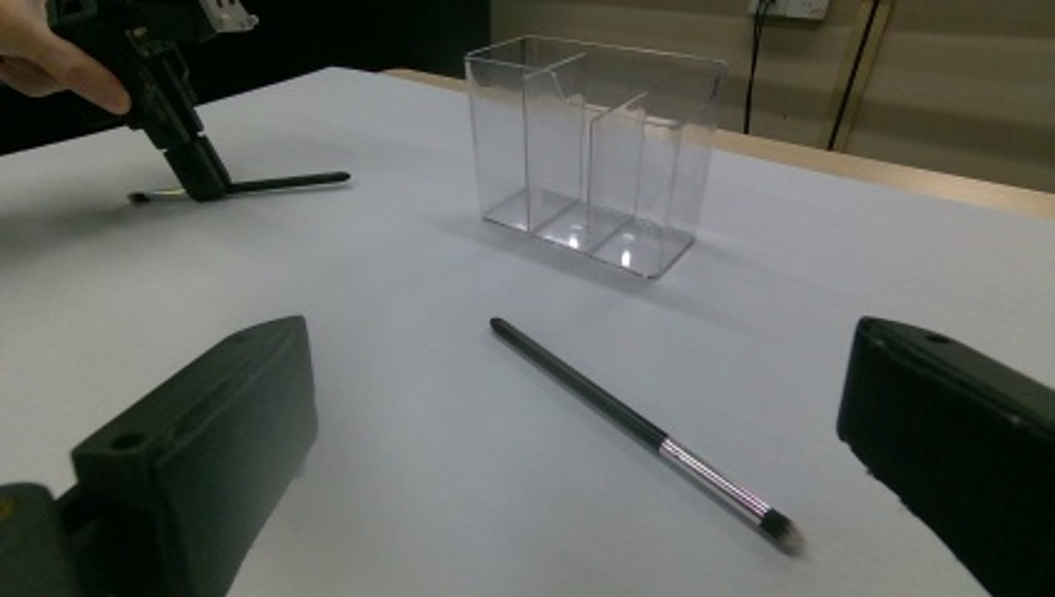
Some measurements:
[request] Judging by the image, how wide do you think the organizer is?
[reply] Somewhere near 13.1 cm.
